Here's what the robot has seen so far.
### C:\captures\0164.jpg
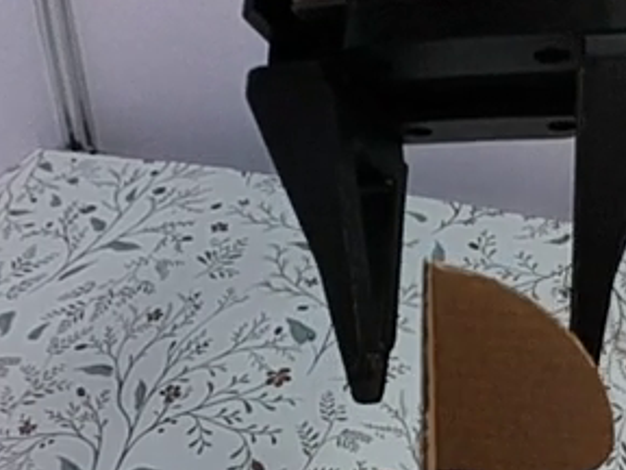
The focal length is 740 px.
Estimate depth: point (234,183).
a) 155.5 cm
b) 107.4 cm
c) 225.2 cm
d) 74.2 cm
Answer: d) 74.2 cm
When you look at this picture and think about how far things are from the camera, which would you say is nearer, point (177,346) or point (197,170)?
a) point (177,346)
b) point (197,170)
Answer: a) point (177,346)
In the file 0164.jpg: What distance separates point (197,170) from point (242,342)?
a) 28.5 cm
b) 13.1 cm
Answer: a) 28.5 cm
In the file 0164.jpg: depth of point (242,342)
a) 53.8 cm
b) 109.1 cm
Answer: a) 53.8 cm
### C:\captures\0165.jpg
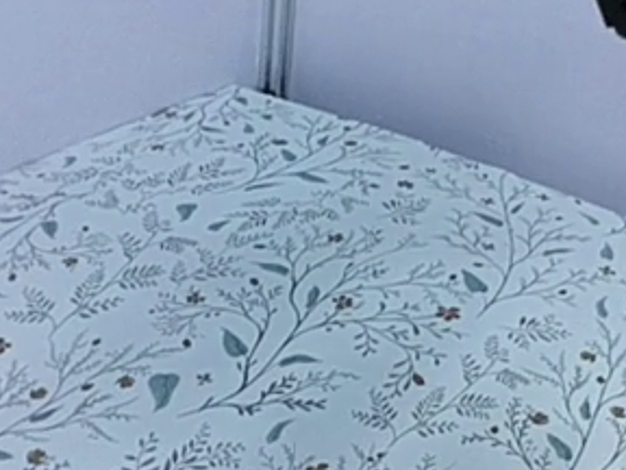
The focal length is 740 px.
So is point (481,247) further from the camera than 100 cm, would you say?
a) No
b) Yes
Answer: a) No
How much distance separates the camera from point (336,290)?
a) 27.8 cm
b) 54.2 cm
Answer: b) 54.2 cm
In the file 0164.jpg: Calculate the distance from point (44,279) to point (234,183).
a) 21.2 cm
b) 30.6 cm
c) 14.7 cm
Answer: a) 21.2 cm
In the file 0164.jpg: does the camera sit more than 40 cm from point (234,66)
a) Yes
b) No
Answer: a) Yes
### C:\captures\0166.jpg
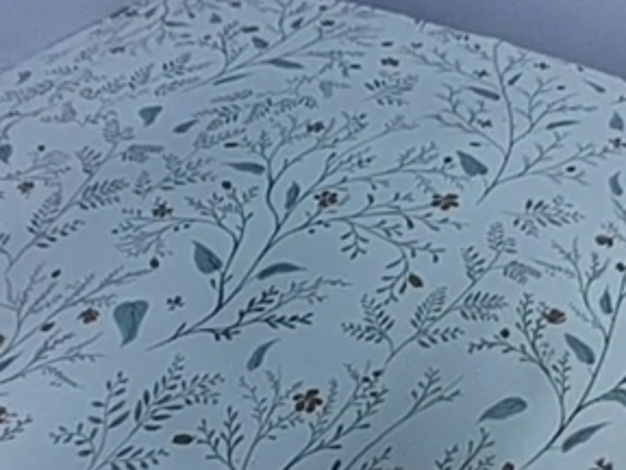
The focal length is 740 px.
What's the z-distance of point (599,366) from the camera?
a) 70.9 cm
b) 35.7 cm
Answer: b) 35.7 cm
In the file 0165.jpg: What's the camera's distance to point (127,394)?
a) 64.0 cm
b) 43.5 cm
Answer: b) 43.5 cm
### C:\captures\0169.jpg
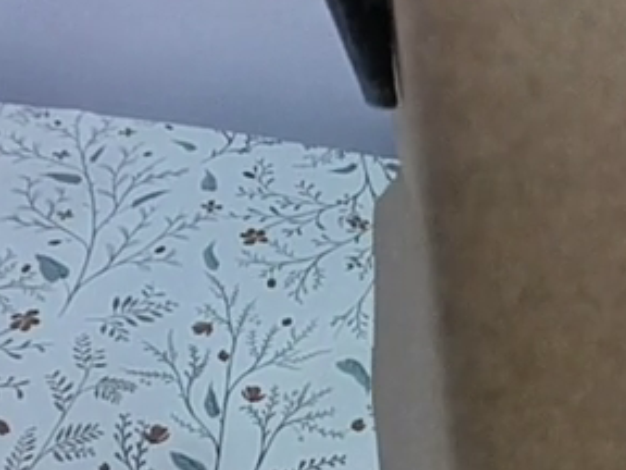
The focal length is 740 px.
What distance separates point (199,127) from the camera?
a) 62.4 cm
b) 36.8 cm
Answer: a) 62.4 cm
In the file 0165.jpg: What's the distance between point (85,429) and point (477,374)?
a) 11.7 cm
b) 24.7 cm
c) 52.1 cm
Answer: b) 24.7 cm
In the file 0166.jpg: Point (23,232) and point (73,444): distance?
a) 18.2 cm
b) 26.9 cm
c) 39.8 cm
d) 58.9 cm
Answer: a) 18.2 cm
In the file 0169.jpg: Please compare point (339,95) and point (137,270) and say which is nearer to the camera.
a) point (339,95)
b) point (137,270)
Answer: b) point (137,270)
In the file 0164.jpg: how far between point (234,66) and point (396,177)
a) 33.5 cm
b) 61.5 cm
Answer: b) 61.5 cm
